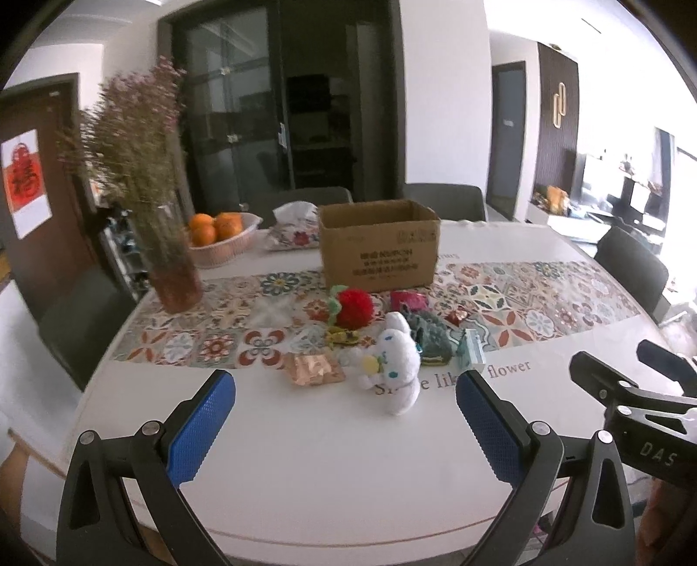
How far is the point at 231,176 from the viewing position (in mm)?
1609

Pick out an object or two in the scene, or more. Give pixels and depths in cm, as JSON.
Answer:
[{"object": "patterned tile-print runner", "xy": [545, 314], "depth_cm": 47.1}, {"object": "white bunny plush", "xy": [394, 364], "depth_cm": 33.4}, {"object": "cardboard box", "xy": [378, 246], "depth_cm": 49.3}, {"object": "grey-green plush", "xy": [429, 340], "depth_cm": 41.2}, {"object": "white table", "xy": [305, 457], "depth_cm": 29.3}, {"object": "red plush", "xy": [355, 308], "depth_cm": 45.3}]

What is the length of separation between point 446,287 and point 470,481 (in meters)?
0.41

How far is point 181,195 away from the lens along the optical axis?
153.9cm

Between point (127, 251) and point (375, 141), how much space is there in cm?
197.4

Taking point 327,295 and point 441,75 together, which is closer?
point 327,295

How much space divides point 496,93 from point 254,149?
3.58 m

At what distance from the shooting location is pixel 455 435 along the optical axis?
0.992ft

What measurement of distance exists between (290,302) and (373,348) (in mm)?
249

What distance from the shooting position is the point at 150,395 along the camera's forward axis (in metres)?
0.36

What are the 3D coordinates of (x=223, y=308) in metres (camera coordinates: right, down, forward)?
(-0.268, 0.027, 0.547)

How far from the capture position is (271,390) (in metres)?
0.38

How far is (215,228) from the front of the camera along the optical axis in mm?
663

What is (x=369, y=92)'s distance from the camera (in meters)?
1.40

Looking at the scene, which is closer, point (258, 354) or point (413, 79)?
point (258, 354)

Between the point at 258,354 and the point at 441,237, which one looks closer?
the point at 258,354

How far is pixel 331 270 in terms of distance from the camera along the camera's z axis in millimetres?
511

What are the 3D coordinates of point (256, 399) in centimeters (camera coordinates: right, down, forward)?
(-13.4, 15.5, 36.6)
